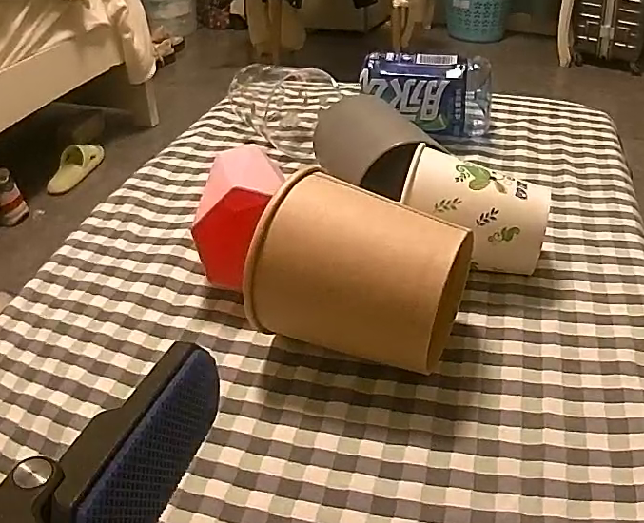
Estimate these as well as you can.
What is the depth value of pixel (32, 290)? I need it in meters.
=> 0.36 m
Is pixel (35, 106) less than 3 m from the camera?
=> Yes
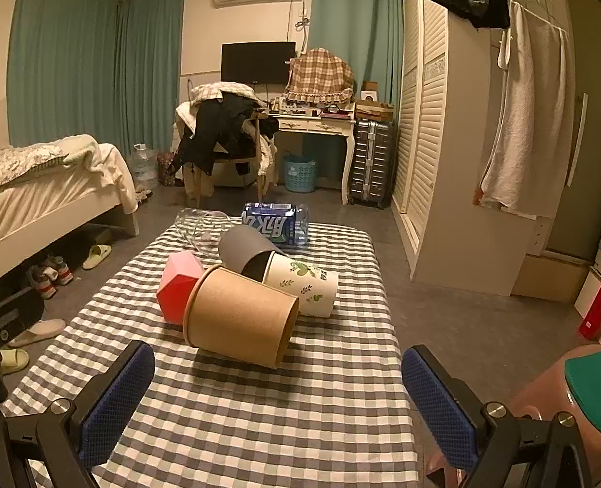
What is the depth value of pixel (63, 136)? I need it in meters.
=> 2.25 m
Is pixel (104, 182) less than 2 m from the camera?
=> Yes
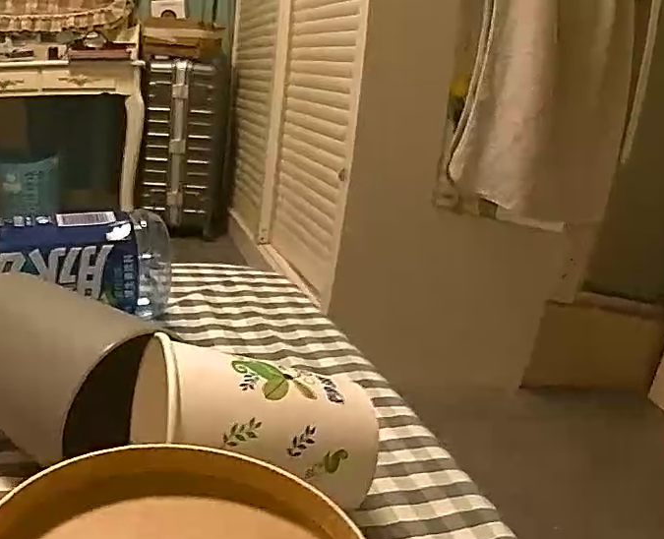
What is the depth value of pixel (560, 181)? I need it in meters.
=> 1.41 m
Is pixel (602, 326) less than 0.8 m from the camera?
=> No
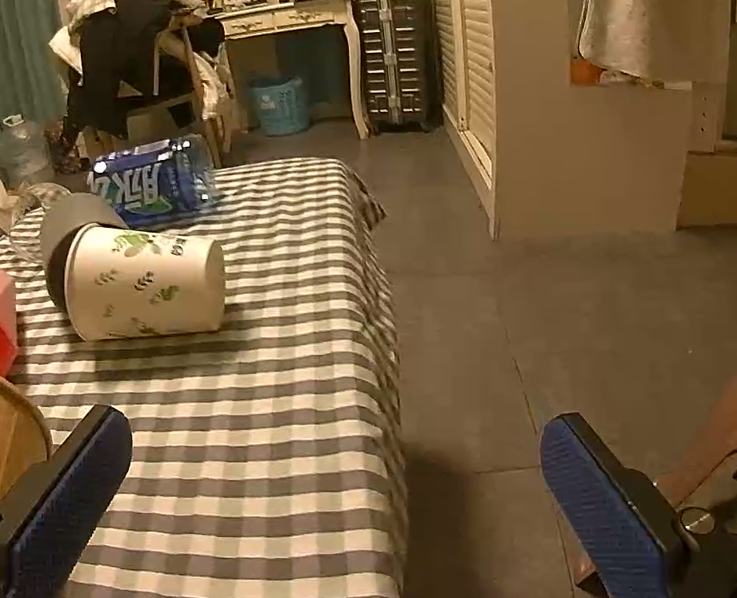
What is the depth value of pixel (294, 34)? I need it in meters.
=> 2.32 m
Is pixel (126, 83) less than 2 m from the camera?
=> Yes
